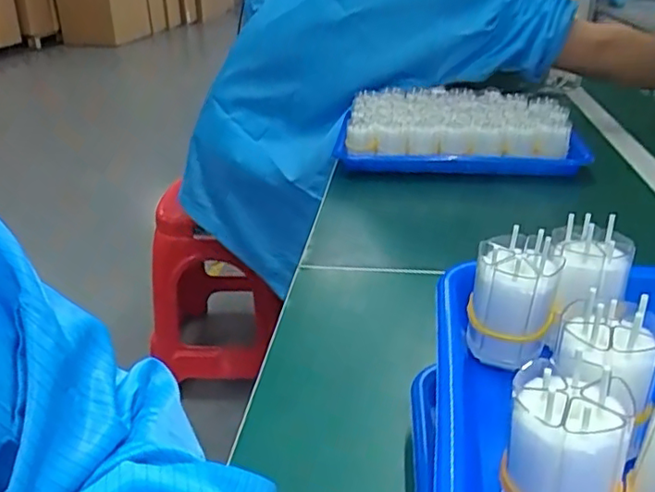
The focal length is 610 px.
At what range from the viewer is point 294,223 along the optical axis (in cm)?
110.0

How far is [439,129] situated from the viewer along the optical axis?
805 mm

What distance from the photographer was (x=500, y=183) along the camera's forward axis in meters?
0.794

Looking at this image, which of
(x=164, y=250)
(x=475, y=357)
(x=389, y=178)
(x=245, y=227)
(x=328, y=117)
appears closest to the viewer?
(x=475, y=357)

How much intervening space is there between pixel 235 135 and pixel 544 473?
0.998m

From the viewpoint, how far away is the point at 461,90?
0.957m

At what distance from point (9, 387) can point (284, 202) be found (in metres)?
0.865

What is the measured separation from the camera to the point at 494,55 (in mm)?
971

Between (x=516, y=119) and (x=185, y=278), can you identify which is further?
(x=185, y=278)

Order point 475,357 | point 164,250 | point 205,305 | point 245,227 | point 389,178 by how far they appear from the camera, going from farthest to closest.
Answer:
point 205,305 > point 164,250 > point 245,227 > point 389,178 > point 475,357

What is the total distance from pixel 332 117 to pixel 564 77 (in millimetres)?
465

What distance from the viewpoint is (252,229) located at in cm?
116.2

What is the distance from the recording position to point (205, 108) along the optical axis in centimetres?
119.0

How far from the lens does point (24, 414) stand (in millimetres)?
244

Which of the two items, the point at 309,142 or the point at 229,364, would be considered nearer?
the point at 309,142

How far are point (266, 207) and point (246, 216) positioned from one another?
0.194ft

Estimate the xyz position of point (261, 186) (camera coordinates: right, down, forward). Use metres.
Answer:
(-0.121, -0.109, 1.110)

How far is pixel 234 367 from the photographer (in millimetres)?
1457

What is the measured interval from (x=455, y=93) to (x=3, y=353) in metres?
0.847

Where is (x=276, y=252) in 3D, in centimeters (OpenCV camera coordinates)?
(-9.7, 1.3, 114.1)

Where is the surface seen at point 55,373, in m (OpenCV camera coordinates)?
(-0.114, 0.053, 0.253)

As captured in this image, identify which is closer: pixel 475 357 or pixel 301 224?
pixel 475 357

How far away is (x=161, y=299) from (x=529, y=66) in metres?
0.977
